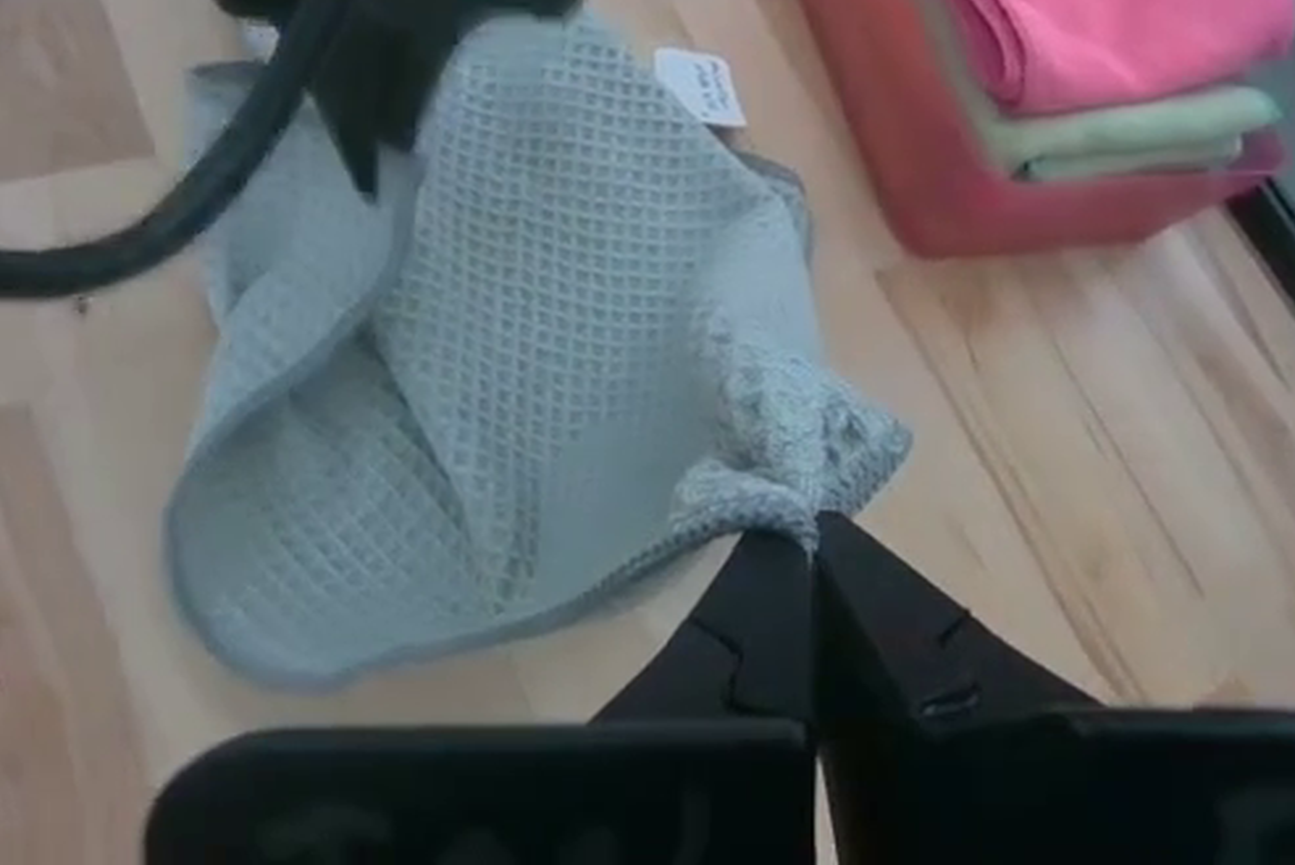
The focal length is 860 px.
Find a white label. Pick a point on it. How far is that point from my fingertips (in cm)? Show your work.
Where the fingertips would meet: pixel (792, 543), depth ~ 10.9 cm
White label: pixel (705, 85), depth ~ 38.0 cm
Forward = object depth - fingertip depth = 38.0 - 10.9 = 27.1 cm
Right of the fingertips ~ -1.2 cm
Down from the fingertips ~ -15.7 cm
Distance = sqrt(forward**2 + right**2 + down**2) = sqrt(27.1**2 + (-1.2)**2 + (-15.7)**2) = 31.3 cm
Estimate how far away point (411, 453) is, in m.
0.260
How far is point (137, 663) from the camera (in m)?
0.230
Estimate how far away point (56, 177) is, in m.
0.273
